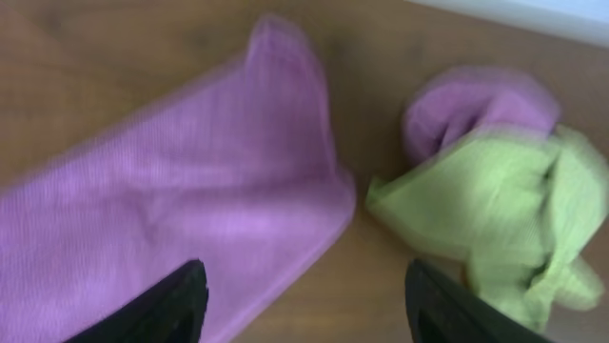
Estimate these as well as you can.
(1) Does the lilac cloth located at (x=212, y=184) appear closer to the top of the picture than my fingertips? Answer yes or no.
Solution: Yes.
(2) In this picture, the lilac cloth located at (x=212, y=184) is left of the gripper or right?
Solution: That's left.
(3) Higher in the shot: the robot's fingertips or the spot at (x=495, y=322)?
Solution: In the shot, the robot's fingertips appear higher than the spot at (x=495, y=322).
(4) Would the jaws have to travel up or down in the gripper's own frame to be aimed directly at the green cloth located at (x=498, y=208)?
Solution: To aim directly at the green cloth located at (x=498, y=208), the end effector must shift, in its own frame, down.
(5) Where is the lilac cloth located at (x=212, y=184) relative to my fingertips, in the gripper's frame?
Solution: It's 7.3 cm to the left, 4.2 cm down and 14.9 cm forward.
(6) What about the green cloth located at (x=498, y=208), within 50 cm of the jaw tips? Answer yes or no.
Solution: Yes
